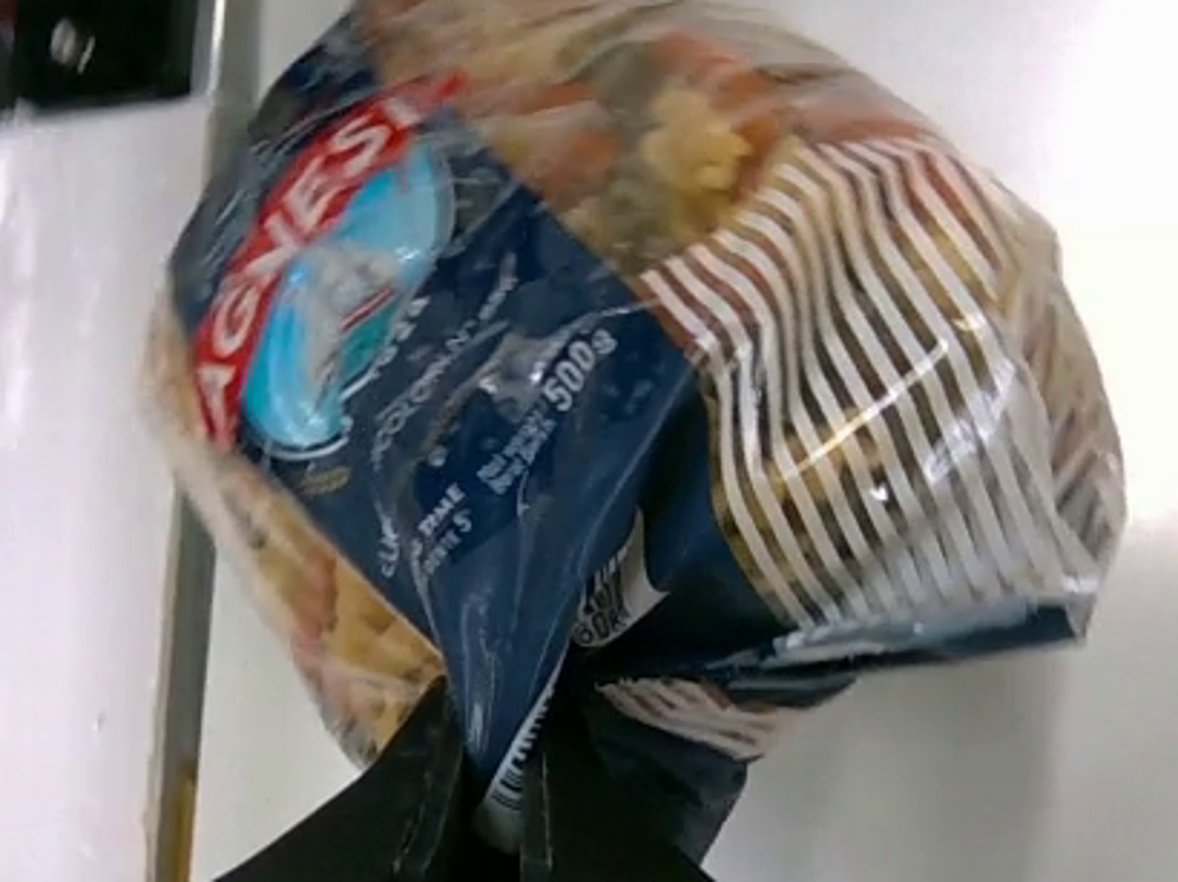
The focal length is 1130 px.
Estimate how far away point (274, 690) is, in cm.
32.8
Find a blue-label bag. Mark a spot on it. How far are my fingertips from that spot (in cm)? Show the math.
Where the fingertips would meet: at (504, 706), depth ≈ 14.9 cm
Blue-label bag: at (601, 360), depth ≈ 11.5 cm
Forward = object depth - fingertip depth = 11.5 - 14.9 = -3.4 cm
Right of the fingertips ≈ 1.1 cm
Down from the fingertips ≈ -3.9 cm
Total distance = √(forward² + right² + down²) = √((-3.4)² + 1.1² + (-3.9)²) = 5.3 cm
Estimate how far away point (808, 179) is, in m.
0.119
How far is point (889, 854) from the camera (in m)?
0.253
